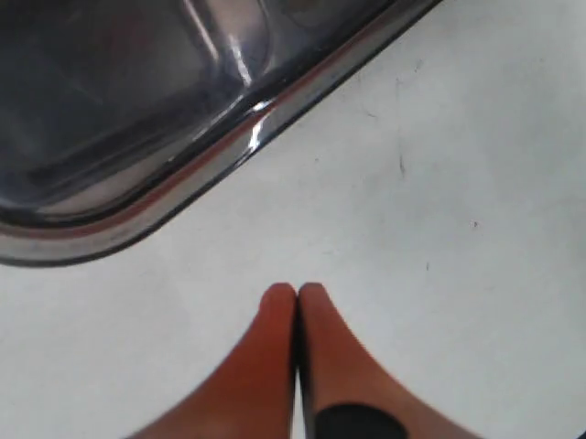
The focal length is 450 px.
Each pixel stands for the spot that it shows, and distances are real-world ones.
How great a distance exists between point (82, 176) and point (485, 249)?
0.705 feet

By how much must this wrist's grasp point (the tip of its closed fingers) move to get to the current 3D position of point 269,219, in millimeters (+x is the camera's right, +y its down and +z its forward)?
(-12, -22, 95)

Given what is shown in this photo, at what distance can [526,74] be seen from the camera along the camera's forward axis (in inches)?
10.60

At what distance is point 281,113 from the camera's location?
21.5cm

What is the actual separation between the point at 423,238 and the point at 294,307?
0.162 meters

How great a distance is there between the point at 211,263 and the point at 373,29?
0.142 meters

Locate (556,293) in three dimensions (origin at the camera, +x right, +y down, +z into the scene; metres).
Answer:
(0.164, 0.058, 0.283)

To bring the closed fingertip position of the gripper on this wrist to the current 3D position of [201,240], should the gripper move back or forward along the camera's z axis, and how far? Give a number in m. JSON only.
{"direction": "forward", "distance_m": 0.083}

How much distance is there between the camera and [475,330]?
26.1 centimetres

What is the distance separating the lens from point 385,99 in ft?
0.771

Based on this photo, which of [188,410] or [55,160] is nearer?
[188,410]

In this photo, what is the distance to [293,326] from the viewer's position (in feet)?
0.311

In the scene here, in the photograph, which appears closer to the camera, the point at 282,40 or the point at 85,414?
the point at 85,414

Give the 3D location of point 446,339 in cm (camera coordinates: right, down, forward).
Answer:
(8.6, 7.9, 25.3)

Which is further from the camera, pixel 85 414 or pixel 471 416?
pixel 471 416

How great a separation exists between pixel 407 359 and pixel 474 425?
0.209 ft

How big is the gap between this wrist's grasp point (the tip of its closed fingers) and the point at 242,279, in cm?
9.4

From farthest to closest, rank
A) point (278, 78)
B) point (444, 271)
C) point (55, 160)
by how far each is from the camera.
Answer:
point (444, 271) → point (278, 78) → point (55, 160)

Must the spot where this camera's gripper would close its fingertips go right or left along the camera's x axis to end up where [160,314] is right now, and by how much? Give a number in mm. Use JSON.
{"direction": "left", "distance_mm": 59}

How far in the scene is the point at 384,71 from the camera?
234mm

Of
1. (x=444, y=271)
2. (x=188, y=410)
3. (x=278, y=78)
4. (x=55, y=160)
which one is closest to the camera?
(x=188, y=410)

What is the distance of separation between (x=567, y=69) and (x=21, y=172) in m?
0.302

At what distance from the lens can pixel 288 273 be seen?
0.219 m

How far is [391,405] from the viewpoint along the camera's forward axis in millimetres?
66

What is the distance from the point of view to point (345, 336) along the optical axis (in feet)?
0.291

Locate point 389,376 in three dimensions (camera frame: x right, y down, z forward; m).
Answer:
(0.016, 0.030, 0.076)

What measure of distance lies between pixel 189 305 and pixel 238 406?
14.3cm
